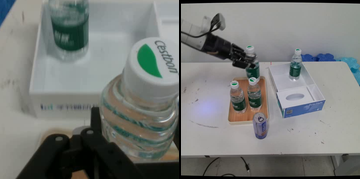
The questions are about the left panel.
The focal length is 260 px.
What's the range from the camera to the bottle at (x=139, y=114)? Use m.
Around 0.151 meters
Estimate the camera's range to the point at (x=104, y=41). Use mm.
Around 508 millimeters
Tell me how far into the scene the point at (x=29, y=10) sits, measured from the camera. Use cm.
Around 56.0 centimeters
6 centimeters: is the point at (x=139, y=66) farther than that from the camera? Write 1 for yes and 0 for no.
1
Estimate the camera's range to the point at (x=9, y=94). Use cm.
Around 44.3 centimeters
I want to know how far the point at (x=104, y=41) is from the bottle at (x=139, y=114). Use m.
Around 0.373 meters
